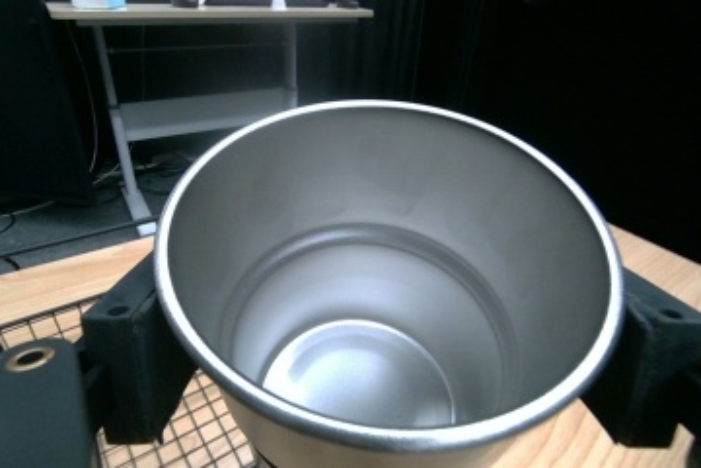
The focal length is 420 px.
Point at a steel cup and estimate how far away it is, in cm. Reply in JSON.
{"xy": [386, 283], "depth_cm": 12.2}
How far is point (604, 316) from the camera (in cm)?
6.1
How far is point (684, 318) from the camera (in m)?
0.062
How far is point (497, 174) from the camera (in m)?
0.089
